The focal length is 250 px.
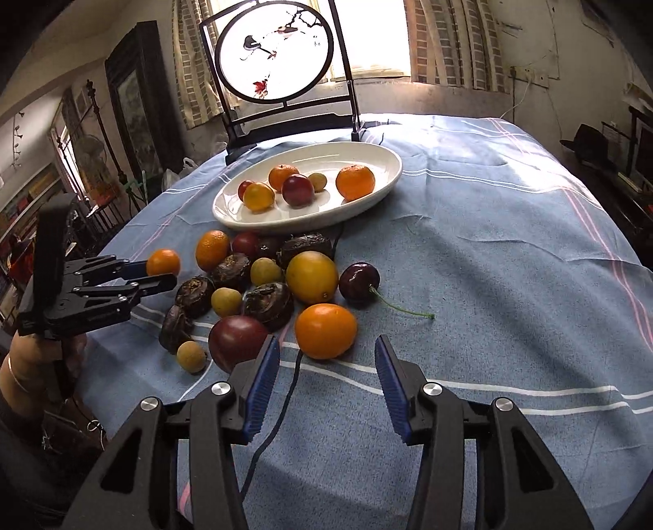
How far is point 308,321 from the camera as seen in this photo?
14.5cm

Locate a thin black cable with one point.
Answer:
(286, 404)

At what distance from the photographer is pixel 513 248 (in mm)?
181

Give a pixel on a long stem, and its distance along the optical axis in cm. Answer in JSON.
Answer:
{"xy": [401, 310], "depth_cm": 16.5}

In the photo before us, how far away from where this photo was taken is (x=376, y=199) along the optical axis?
24.2cm

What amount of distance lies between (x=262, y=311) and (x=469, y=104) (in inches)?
50.49

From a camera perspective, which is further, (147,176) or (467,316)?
(147,176)

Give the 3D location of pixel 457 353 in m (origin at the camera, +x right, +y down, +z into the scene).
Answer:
(0.081, 0.047, 0.137)

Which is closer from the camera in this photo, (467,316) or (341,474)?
(341,474)

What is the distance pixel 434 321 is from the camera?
158 millimetres

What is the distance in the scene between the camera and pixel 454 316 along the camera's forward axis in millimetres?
157

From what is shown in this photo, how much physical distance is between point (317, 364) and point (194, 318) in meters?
0.127

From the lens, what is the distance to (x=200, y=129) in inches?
51.79

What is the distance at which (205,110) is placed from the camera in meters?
1.009

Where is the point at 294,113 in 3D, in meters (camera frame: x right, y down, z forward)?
(-0.181, -0.888, 1.138)

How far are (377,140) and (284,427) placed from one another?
0.544 metres

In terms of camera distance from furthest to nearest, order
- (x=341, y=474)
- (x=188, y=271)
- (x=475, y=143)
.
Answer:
(x=475, y=143)
(x=188, y=271)
(x=341, y=474)

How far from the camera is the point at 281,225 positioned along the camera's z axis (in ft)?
0.736

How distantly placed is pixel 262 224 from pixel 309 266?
0.270 feet

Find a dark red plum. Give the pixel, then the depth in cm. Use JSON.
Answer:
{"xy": [238, 341], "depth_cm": 13.8}
